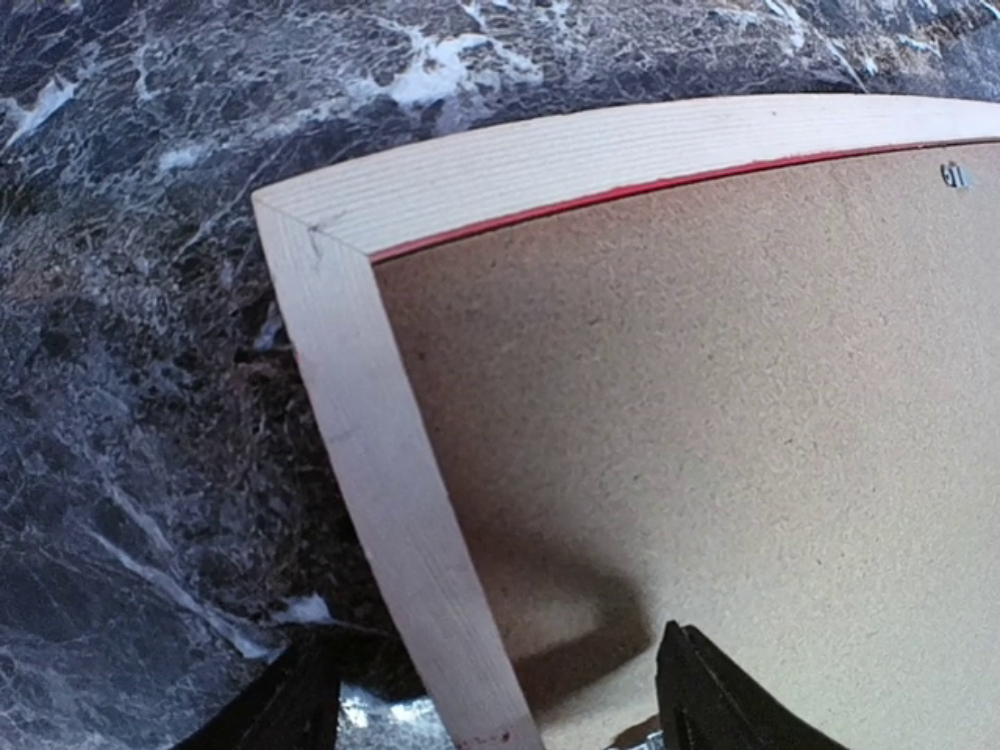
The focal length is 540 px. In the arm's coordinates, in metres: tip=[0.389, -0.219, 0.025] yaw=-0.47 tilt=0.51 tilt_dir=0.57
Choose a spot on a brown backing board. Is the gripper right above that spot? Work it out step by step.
Brown backing board: at (710, 405)
Going straight down, the gripper lands at: (499, 661)
Gap right in the picture ~ 0.045 m
Gap up in the picture ~ 0.048 m
Picture right, in the arm's axes = (cos(yaw), sin(yaw)) = (cos(-0.47), sin(-0.47)) = (0.892, -0.453)
Picture up, in the arm's axes = (-sin(yaw), cos(yaw)) = (0.453, 0.892)
Move = gap right * picture right + gap up * picture up = 0.045 * (0.892, -0.453) + 0.048 * (0.453, 0.892) = (0.062, 0.022) m
Goal = tip + move = (0.389, -0.219) + (0.062, 0.022) = (0.451, -0.197) m
Distance to move = sqrt(0.062**2 + 0.022**2) = 0.066 m
Lined up (within 0.02 m)? 0.066 >= 0.02, so no
